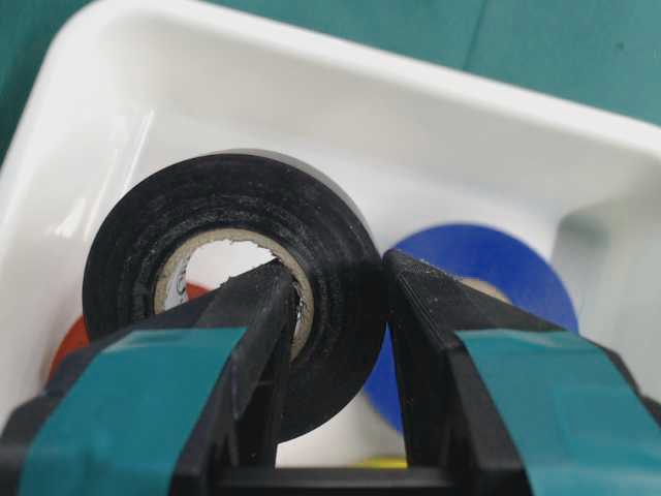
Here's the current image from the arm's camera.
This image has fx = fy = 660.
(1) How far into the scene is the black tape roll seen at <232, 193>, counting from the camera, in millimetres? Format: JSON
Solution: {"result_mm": 146}
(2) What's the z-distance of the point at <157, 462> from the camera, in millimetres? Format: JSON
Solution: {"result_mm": 64}
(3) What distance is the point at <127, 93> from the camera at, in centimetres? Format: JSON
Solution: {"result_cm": 23}
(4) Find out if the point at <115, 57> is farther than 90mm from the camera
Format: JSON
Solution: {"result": true}
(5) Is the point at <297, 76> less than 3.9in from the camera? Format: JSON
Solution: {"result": false}
